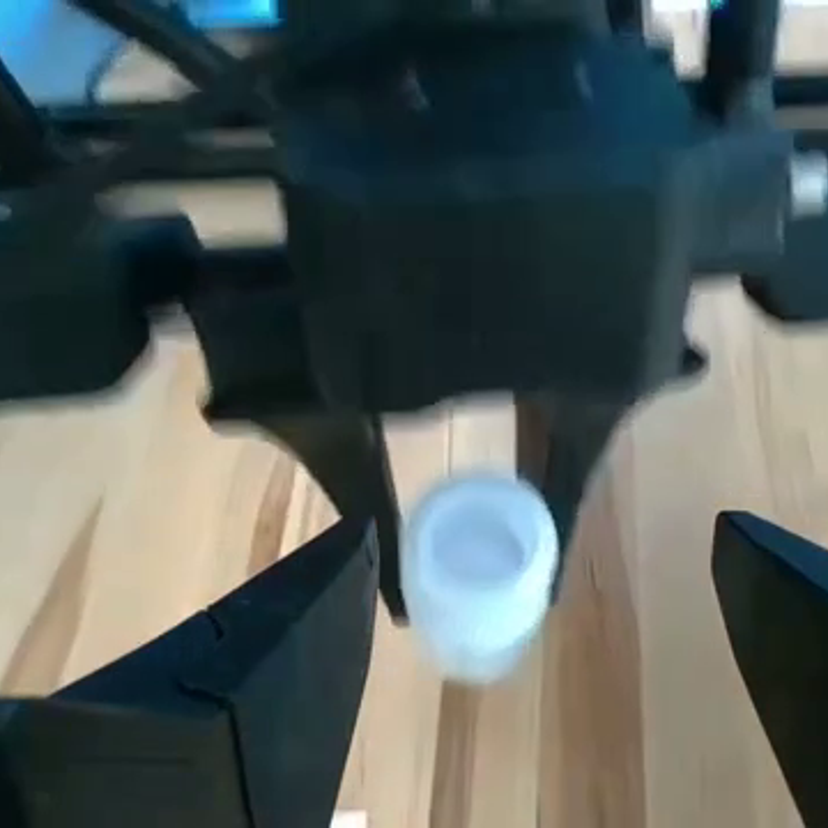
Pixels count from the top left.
Gripper aimed at the white bottle at 479,564, within 5 cm?
Options: Yes | No
Answer: Yes
Along the direction of approach, how far does the white bottle at 479,564 lie ahead of the tips?
Options: 1 cm | 4 cm | 2 cm | 5 cm
Answer: 4 cm
